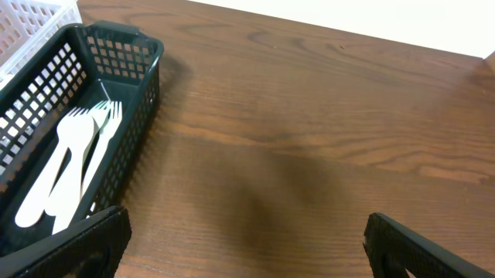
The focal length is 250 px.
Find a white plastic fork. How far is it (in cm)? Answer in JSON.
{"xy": [29, 211], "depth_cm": 25.8}
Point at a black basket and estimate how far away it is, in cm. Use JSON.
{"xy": [98, 58], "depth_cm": 34.7}
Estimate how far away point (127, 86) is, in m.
0.37
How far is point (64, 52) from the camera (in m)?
0.31
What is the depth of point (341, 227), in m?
0.31
